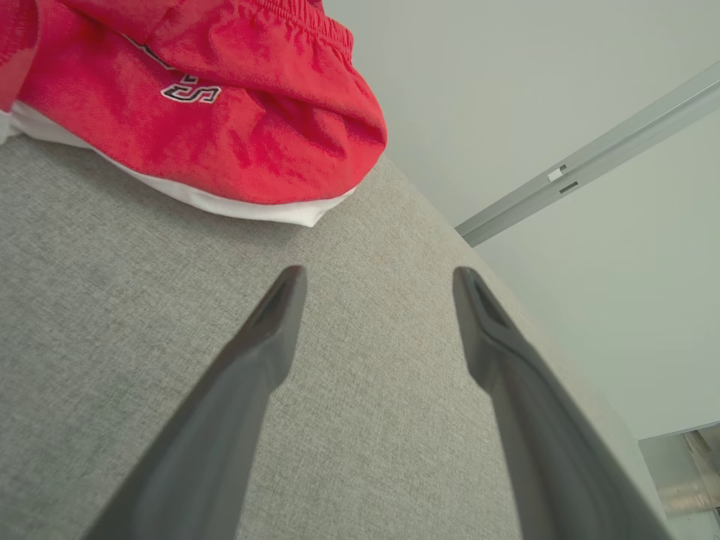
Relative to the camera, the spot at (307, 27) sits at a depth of 18.8 cm.
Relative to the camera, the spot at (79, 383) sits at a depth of 12.9 cm.
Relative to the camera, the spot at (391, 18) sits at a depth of 57.8 cm.
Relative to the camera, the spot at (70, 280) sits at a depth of 14.0 cm.
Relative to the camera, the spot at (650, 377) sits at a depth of 98.2 cm.
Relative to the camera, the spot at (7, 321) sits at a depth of 12.2 cm.
